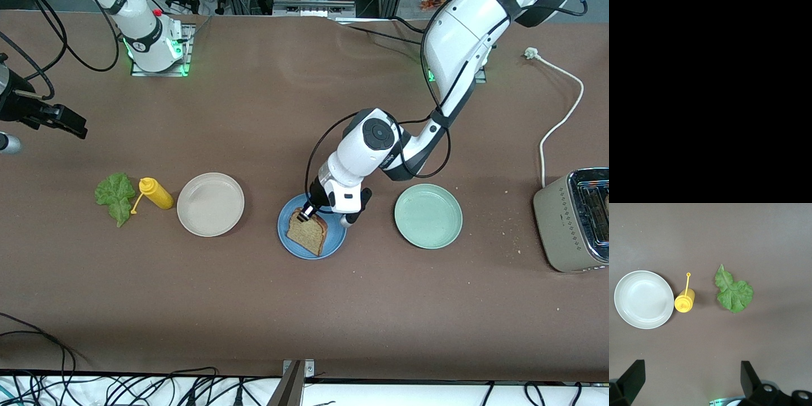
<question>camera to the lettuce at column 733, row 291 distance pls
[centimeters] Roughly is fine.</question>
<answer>56 centimeters.</answer>
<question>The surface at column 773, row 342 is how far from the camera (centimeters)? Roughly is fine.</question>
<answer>62 centimeters.</answer>
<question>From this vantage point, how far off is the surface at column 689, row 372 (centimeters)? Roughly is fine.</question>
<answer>64 centimeters.</answer>
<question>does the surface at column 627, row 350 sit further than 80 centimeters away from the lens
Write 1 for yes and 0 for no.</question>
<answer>0</answer>
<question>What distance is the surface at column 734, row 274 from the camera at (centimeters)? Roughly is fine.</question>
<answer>56 centimeters.</answer>
